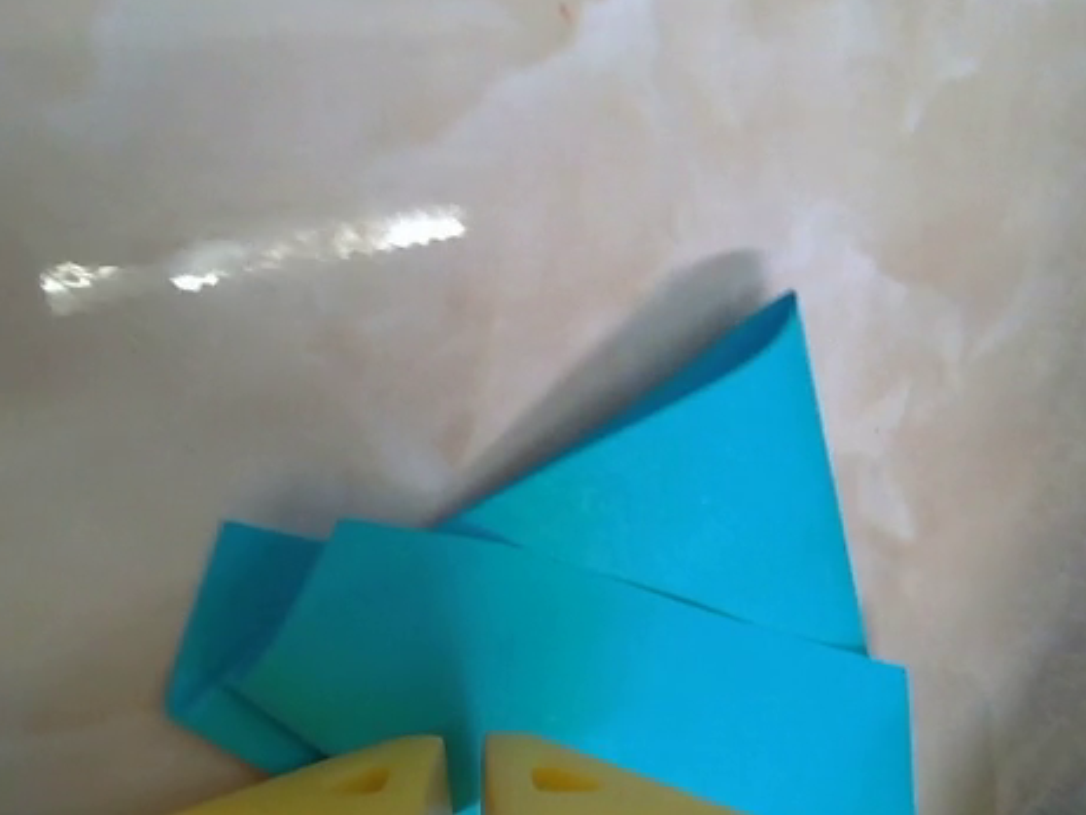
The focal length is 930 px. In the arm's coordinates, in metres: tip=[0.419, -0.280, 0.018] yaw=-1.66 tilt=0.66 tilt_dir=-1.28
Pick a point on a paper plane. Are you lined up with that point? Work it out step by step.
Paper plane: pixel (656, 641)
Where the gripper would land if lowered straight down: (459, 775)
Offset right in the image ≈ 0.024 m
Offset up in the image ≈ 0.009 m
Image right, in the arm's axes = (cos(yaw), sin(yaw)) = (cos(-1.66), sin(-1.66)) = (-0.089, -0.996)
Image up, in the arm's axes = (-sin(yaw), cos(yaw)) = (0.996, -0.089)
Move = offset right × image right + offset up × image up = 0.024 × (-0.089, -0.996) + 0.009 × (0.996, -0.089) = (0.007, -0.025) m
New position = tip + move = (0.419, -0.280) + (0.007, -0.025) = (0.426, -0.305) m
Distance to move = √(0.007² + (-0.025)²) = 0.026 m
Lined up (within 0.02 m)? 0.026 ≥ 0.02, so no
